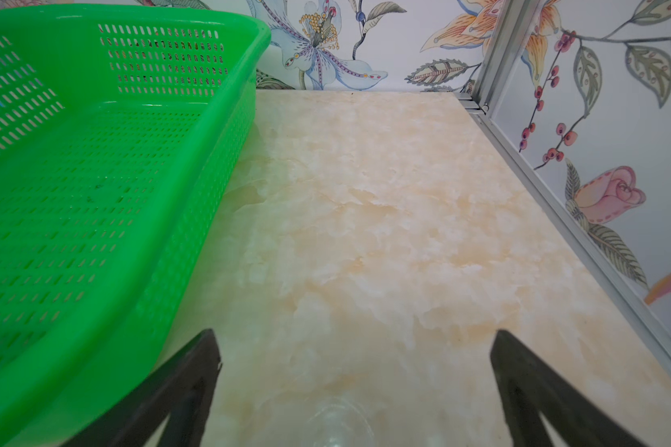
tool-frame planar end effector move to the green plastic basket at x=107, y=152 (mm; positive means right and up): -251, +4
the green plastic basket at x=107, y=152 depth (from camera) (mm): 267
